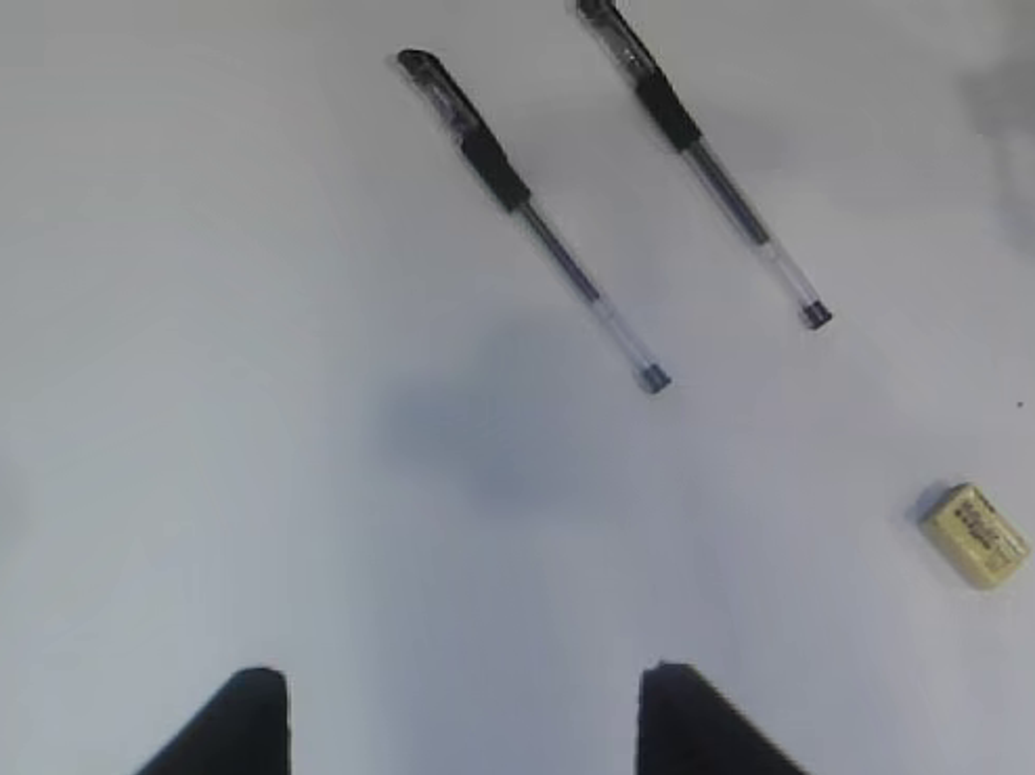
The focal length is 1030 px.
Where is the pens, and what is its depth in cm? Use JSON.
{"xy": [531, 216], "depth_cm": 36.7}
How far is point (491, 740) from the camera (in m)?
0.332
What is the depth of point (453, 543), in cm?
34.2
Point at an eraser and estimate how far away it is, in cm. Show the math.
Position in the image: (975, 533)
Opposite edges: (941, 499), (1010, 575)
Span in pixels = √((1010 − 941)² + (575 − 499)²) = 103 px
Real span ≈ 3.5 cm
Depth = focal length × real span ÷ span in pixels = 1030 × 3.5 ÷ 103 = 35.0 cm
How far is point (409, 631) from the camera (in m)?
0.334
